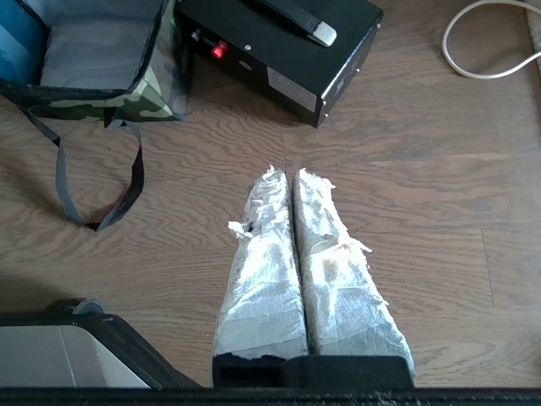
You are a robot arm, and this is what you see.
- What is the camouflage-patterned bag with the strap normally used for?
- Carrying things
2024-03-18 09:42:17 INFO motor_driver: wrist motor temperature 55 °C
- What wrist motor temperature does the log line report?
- 55 °C
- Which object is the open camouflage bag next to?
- The open camouflage bag is next to the black box with the red switch.
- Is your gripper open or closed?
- My gripper is closed, with its two silver-wrapped fingers together.
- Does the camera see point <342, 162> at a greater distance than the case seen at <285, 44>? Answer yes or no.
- yes
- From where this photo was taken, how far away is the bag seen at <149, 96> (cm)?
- That's 54.1 cm.
